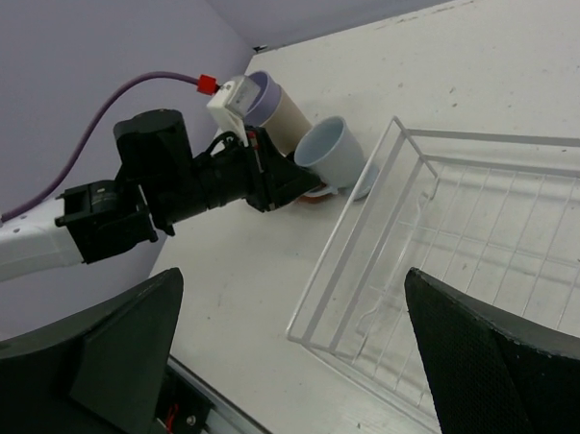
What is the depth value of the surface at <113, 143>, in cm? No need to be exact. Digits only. 79
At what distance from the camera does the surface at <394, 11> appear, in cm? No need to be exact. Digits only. 70
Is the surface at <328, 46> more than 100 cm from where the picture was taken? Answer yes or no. no
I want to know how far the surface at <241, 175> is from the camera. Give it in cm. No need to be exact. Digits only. 43
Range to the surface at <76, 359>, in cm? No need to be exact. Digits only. 8
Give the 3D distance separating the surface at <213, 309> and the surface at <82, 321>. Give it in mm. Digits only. 585
